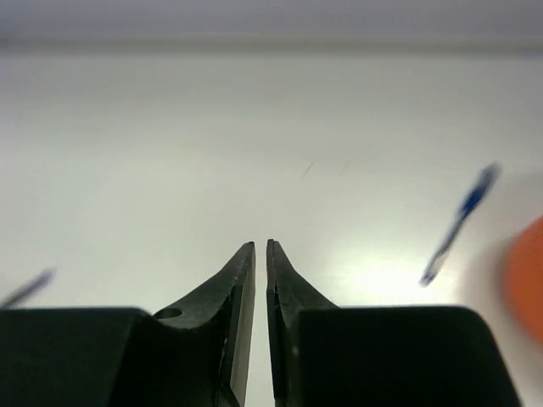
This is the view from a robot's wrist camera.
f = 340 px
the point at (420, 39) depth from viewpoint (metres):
0.461
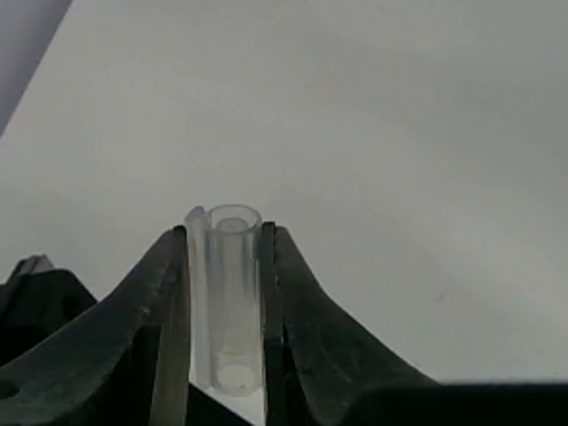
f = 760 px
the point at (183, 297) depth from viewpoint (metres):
0.120
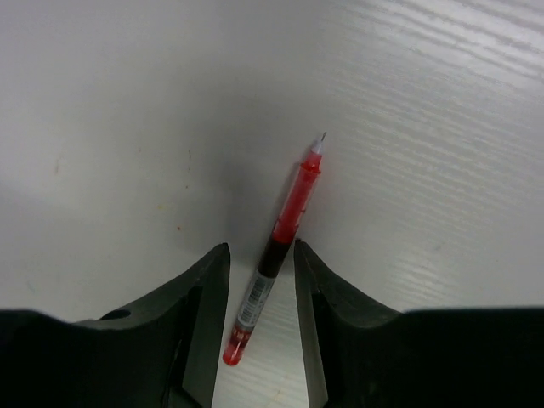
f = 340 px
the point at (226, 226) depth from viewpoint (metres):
0.156
